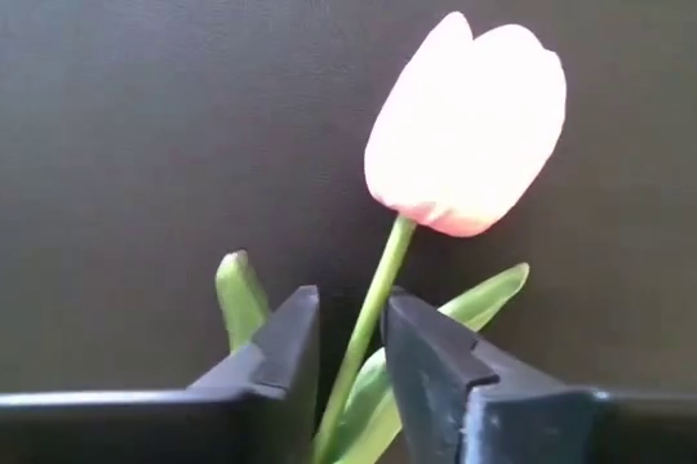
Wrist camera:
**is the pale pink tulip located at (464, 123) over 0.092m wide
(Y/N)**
N.

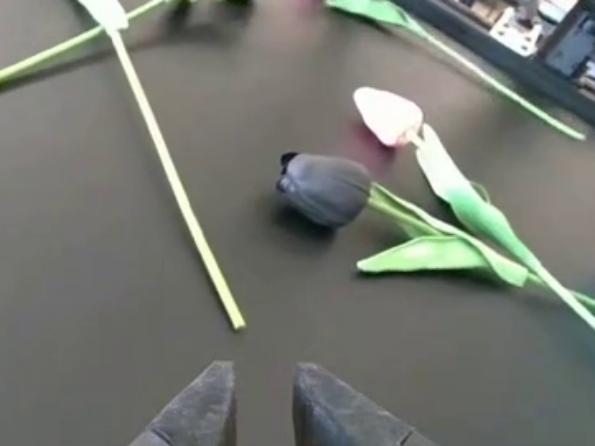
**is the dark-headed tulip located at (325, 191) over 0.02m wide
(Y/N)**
Y.

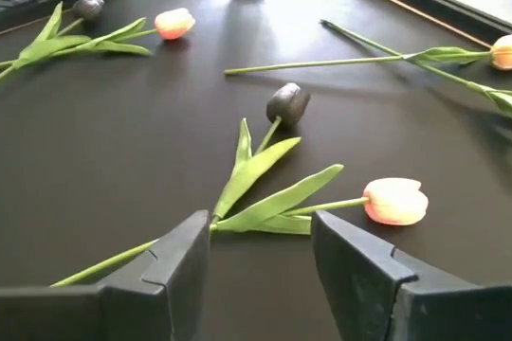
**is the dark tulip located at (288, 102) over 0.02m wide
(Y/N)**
Y.

